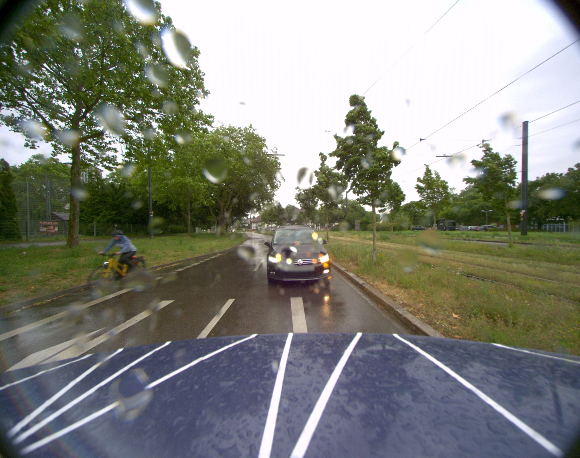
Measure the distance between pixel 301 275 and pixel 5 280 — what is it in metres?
8.02

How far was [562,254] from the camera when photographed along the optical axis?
881 centimetres

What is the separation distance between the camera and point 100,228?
778 inches

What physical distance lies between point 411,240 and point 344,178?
13.2m

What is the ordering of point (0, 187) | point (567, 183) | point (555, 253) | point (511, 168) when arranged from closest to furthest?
point (555, 253) < point (511, 168) < point (0, 187) < point (567, 183)

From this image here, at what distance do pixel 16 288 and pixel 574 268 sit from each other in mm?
17556

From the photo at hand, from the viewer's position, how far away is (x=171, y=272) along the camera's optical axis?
332 inches

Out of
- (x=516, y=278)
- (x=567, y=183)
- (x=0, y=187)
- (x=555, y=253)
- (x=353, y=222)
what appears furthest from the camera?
(x=353, y=222)

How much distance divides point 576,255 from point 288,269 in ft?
40.8

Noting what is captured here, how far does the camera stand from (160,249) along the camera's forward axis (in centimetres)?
1287

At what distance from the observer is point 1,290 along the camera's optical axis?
5056mm

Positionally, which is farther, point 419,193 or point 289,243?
point 419,193

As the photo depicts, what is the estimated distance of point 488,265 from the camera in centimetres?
792

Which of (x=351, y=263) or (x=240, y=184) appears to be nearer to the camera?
(x=351, y=263)

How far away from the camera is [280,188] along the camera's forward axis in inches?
1350

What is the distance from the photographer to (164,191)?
1937cm

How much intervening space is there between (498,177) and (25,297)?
1962 cm

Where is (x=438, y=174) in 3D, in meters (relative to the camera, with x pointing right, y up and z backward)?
(11.75, 4.52, -16.26)

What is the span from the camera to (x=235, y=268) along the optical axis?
29.2 ft

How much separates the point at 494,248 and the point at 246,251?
1610cm

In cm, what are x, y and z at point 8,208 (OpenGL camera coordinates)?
(-1891, 154, -1363)

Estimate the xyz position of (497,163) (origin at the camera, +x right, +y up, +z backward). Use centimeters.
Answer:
(1201, 397, -1185)
